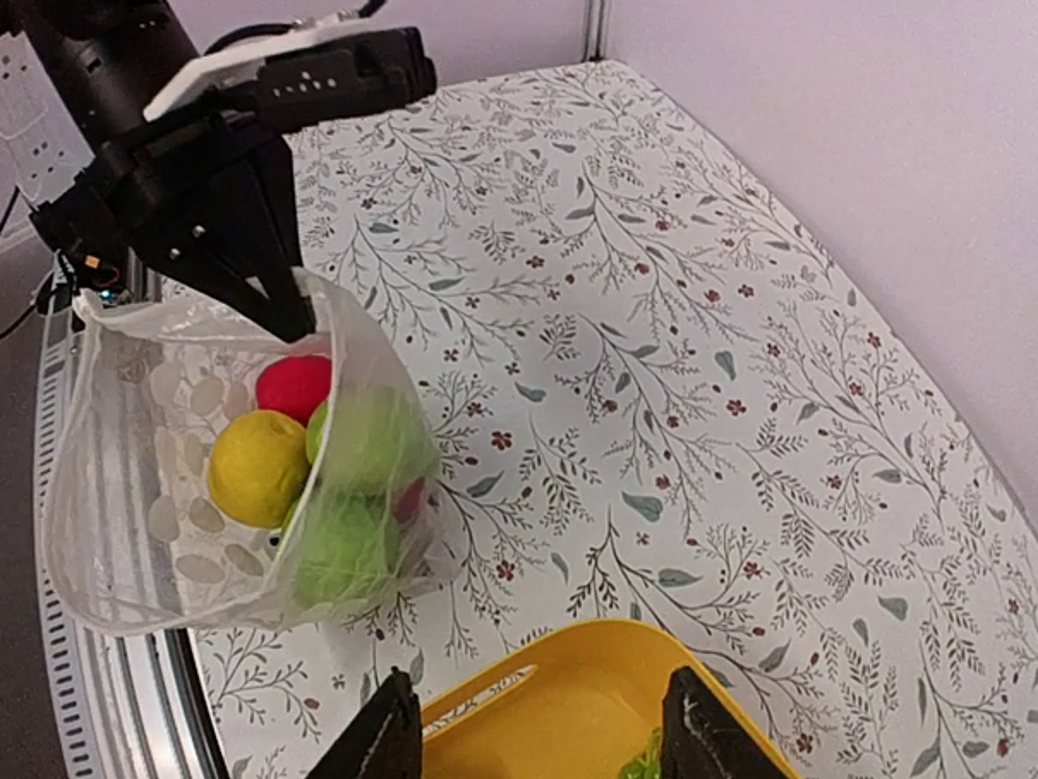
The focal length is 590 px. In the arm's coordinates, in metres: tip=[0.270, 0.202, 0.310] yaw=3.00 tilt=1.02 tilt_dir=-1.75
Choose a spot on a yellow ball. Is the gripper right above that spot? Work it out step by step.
Yellow ball: pixel (259, 467)
Where the gripper would land: (513, 725)
Error right in the picture ≈ -0.154 m
Error up in the picture ≈ 0.138 m
Picture right, in the arm's axes = (cos(yaw), sin(yaw)) = (cos(3.00), sin(3.00)) = (-0.990, 0.141)
Picture up, in the arm's axes = (-sin(yaw), cos(yaw)) = (-0.141, -0.990)
Move = error right * picture right + error up * picture up = -0.154 * (-0.990, 0.141) + 0.138 * (-0.141, -0.990) = (0.133, -0.158) m
Goal = tip + move = (0.270, 0.202) + (0.133, -0.158) = (0.403, 0.044) m
Length of the move = sqrt(0.133^2 + (-0.158)^2) = 0.207 m
Lined up (within 0.02 m)? 0.207 >= 0.02, so no
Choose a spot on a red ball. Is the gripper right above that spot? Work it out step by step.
Red ball: pixel (294, 386)
Where the gripper would land: (513, 725)
Error right in the picture ≈ -0.154 m
Error up in the picture ≈ 0.212 m
Picture right, in the arm's axes = (cos(yaw), sin(yaw)) = (cos(3.00), sin(3.00)) = (-0.990, 0.141)
Picture up, in the arm's axes = (-sin(yaw), cos(yaw)) = (-0.141, -0.990)
Move = error right * picture right + error up * picture up = -0.154 * (-0.990, 0.141) + 0.212 * (-0.141, -0.990) = (0.123, -0.232) m
Goal = tip + move = (0.270, 0.202) + (0.123, -0.232) = (0.393, -0.030) m
Length of the move = sqrt(0.123^2 + (-0.232)^2) = 0.263 m
Lined up (within 0.02 m)? 0.263 >= 0.02, so no
